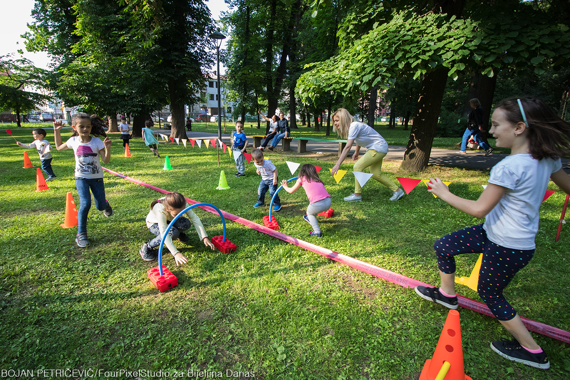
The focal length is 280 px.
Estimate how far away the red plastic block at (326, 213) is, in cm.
550.4
